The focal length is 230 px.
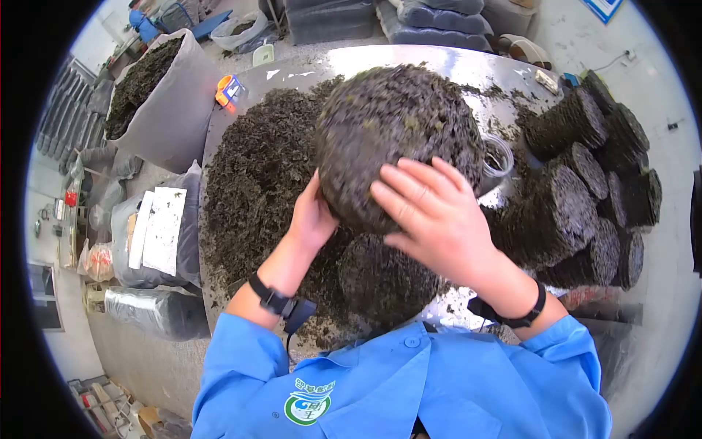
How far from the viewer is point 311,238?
33.8 centimetres

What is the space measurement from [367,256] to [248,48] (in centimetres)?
237.1

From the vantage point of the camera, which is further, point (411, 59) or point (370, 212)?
point (411, 59)

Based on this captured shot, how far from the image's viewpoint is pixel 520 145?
691 millimetres

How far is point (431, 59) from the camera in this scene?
75.3 cm

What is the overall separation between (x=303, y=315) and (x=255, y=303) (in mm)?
78

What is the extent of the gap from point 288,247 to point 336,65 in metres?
0.795

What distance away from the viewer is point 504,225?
1.865 feet

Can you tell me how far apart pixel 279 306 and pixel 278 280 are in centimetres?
4.0

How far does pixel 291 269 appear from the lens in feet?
1.039

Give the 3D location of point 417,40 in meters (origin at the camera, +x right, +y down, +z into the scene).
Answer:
(0.343, -1.202, 1.121)

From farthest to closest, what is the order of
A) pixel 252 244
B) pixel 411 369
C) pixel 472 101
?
pixel 472 101 → pixel 252 244 → pixel 411 369

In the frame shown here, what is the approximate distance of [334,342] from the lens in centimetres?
60.9

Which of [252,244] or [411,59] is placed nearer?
[252,244]

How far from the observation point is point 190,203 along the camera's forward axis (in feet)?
2.118

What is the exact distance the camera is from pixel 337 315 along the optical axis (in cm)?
61.4

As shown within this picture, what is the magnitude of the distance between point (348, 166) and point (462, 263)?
149 millimetres

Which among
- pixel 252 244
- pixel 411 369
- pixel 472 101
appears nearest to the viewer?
pixel 411 369

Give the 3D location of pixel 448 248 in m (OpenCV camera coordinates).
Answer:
(0.077, 0.027, 0.200)

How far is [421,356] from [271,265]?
24.5 centimetres

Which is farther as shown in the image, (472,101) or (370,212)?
(472,101)

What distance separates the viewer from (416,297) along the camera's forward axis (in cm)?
44.0

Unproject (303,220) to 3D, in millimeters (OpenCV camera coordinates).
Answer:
(-95, 0, 328)
